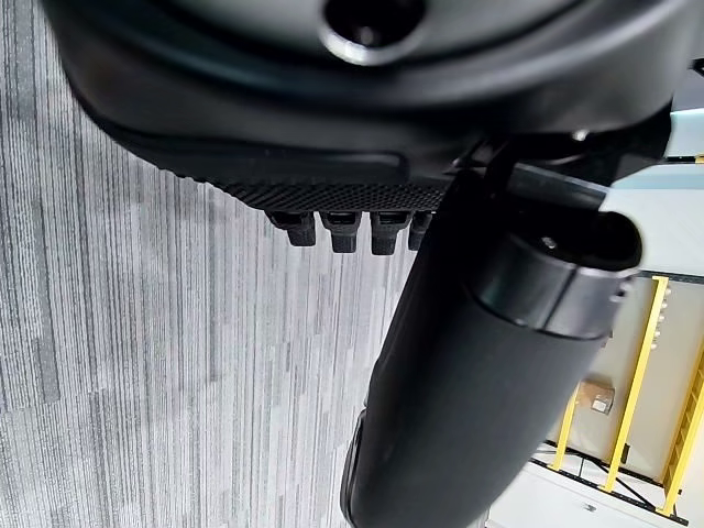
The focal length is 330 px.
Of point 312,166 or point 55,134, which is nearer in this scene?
point 312,166

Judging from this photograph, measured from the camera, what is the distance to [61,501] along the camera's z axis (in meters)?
0.555

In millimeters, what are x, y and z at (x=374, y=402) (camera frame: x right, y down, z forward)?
(1, 28, 74)

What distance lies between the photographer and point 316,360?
107.4 centimetres

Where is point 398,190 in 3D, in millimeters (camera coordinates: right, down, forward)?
(7, -20, 78)

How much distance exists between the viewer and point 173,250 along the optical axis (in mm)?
635

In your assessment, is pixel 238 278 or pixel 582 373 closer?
pixel 582 373

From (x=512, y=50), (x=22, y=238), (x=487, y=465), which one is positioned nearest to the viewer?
(x=512, y=50)

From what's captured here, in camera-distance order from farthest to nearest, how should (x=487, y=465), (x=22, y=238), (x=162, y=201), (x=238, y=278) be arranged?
(x=238, y=278)
(x=162, y=201)
(x=22, y=238)
(x=487, y=465)

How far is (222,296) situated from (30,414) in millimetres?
353

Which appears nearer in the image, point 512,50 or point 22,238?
point 512,50

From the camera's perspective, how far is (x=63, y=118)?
1.550 ft

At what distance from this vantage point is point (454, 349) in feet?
0.188

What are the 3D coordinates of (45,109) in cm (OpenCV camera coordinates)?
(-44.9, -23.4, 45.4)

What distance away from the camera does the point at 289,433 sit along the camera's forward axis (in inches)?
41.16

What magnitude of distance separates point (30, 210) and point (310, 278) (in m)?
0.604

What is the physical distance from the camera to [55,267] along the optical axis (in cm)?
50.1

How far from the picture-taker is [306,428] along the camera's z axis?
1109mm

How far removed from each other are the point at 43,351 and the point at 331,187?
66.4cm

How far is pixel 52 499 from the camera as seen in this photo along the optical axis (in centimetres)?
54.4

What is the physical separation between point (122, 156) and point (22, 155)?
0.402ft

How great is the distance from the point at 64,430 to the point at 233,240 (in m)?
0.438

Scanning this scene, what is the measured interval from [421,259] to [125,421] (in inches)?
30.77
